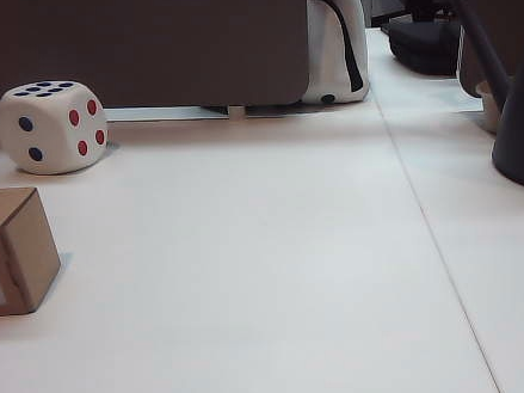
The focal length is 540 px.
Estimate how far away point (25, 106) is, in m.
0.55
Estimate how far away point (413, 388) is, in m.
0.31
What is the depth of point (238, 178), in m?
0.57
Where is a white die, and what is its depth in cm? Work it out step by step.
Position in the image: (53, 122)
Endpoints: (51, 81), (51, 173)
Size in the image = 173 - 81 = 92 px
Physical size ~ 10.1 cm
Depth = focal length * physical size / size in the image = 540 * 10.1 / 92 = 59.3 cm
